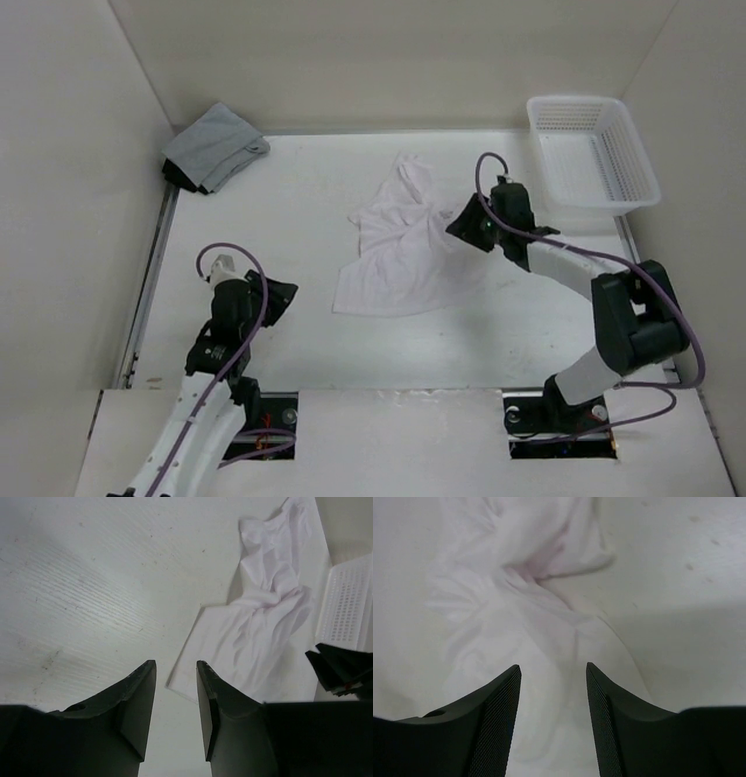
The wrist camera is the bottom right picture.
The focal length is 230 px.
Input: Would the gripper have to move left or right to meet the wrinkled cloth at pixel (519, 602)?
Output: left
Input: would 18 centimetres of forward travel leave the gripper short of the wrinkled cloth at pixel (519, 602)
Reply YES or NO.
Output: NO
